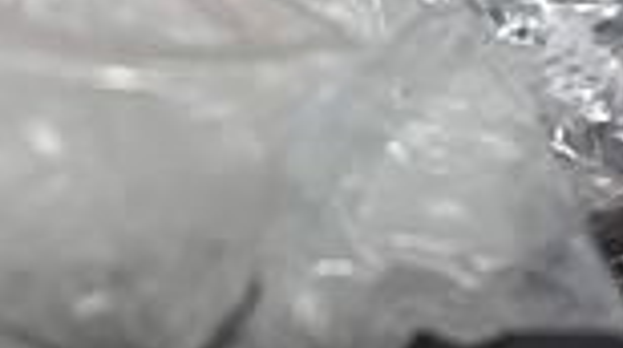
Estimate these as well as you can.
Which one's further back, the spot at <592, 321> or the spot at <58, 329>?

spot at <592, 321>

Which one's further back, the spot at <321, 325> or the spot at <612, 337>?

spot at <321, 325>

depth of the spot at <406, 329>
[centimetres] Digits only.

11.3

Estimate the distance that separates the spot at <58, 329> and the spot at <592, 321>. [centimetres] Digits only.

18.1

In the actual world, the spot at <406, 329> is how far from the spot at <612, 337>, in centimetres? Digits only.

5.7

